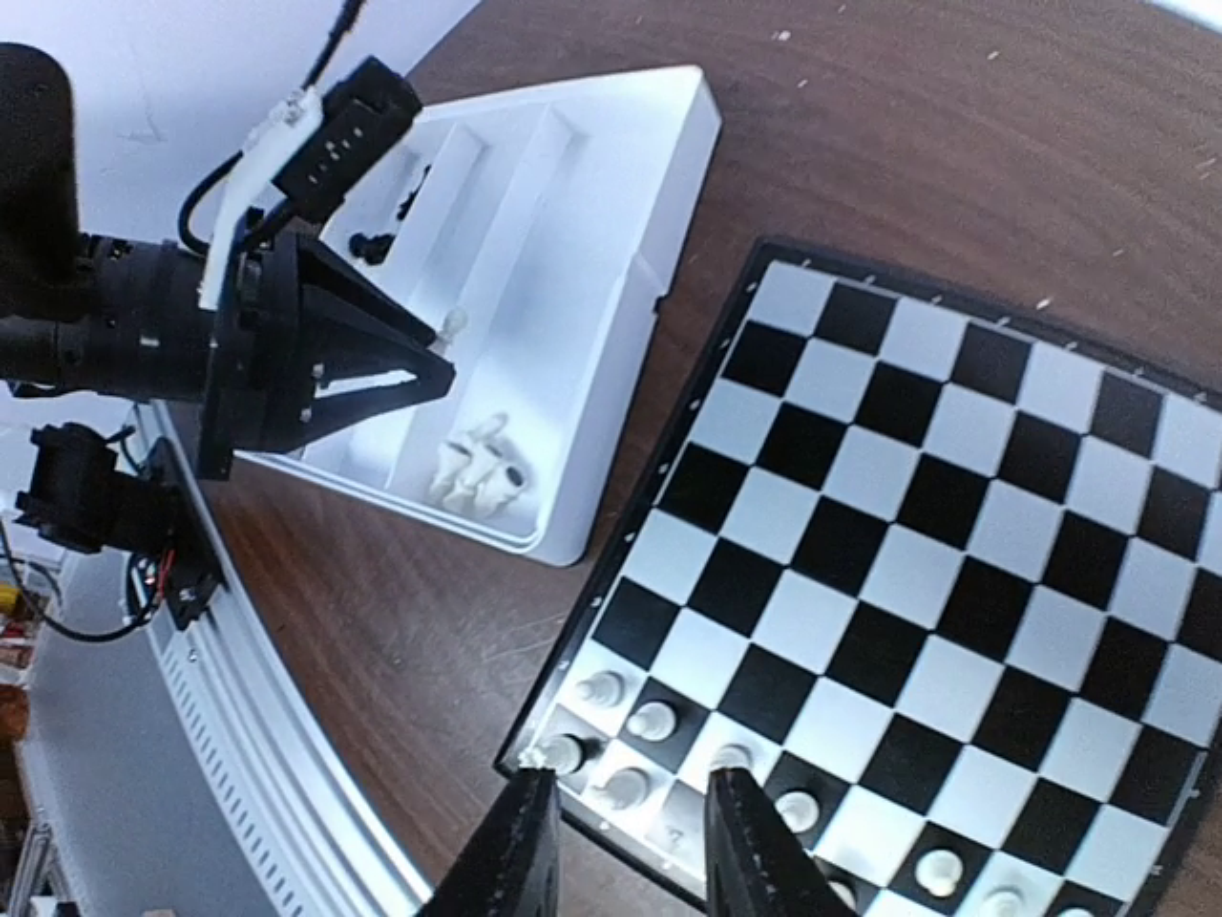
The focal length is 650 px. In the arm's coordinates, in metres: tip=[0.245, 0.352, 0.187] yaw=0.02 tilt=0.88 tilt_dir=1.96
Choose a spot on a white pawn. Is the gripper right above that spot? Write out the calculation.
White pawn: pixel (655, 721)
Where the gripper would land: (795, 737)
Error right in the image ≈ -0.054 m
Error up in the image ≈ 0.009 m
Image right, in the arm's axes = (cos(yaw), sin(yaw)) = (cos(0.02), sin(0.02)) = (1.000, 0.020)
Image up, in the arm's axes = (-sin(yaw), cos(yaw)) = (-0.020, 1.000)
Move = error right * image right + error up * image up = -0.054 * (1.000, 0.020) + 0.009 * (-0.020, 1.000) = (-0.054, 0.008) m
New position = tip + move = (0.245, 0.352) + (-0.054, 0.008) = (0.191, 0.360) m
Length of the move = sqrt((-0.054)^2 + 0.008^2) = 0.055 m
Lined up (within 0.02 m)? 0.055 >= 0.02, so no
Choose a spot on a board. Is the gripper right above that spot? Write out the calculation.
Board: pixel (909, 568)
Where the gripper would land: (795, 737)
Error right in the image ≈ 0.049 m
Error up in the image ≈ 0.060 m
Image right, in the arm's axes = (cos(yaw), sin(yaw)) = (cos(0.02), sin(0.02)) = (1.000, 0.020)
Image up, in the arm's axes = (-sin(yaw), cos(yaw)) = (-0.020, 1.000)
Move = error right * image right + error up * image up = 0.049 * (1.000, 0.020) + 0.060 * (-0.020, 1.000) = (0.048, 0.061) m
New position = tip + move = (0.245, 0.352) + (0.048, 0.061) = (0.293, 0.413) m
Length of the move = sqrt(0.048^2 + 0.061^2) = 0.078 m
Lined up (within 0.02 m)? 0.078 >= 0.02, so no
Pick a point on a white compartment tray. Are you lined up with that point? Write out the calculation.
White compartment tray: pixel (554, 191)
Where the gripper would land: (795, 737)
Error right in the image ≈ -0.114 m
Error up in the image ≈ 0.315 m
Image right, in the arm's axes = (cos(yaw), sin(yaw)) = (cos(0.02), sin(0.02)) = (1.000, 0.020)
Image up, in the arm's axes = (-sin(yaw), cos(yaw)) = (-0.020, 1.000)
Move = error right * image right + error up * image up = -0.114 * (1.000, 0.020) + 0.315 * (-0.020, 1.000) = (-0.120, 0.313) m
New position = tip + move = (0.245, 0.352) + (-0.120, 0.313) = (0.125, 0.665) m
Length of the move = sqrt((-0.120)^2 + 0.313^2) = 0.335 m
Lined up (within 0.02 m)? 0.335 >= 0.02, so no
